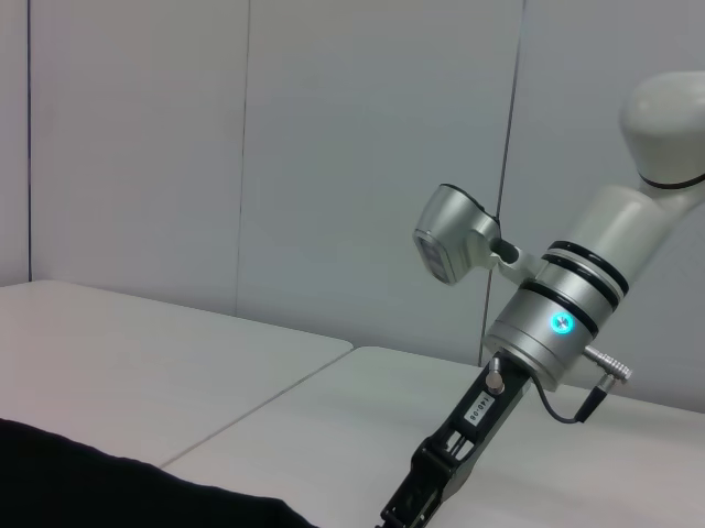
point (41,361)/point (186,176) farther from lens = Point (186,176)
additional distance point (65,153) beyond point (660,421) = 35.0 cm
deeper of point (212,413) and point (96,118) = Point (96,118)
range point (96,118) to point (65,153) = 8.7 cm
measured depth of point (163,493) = 51.1 cm
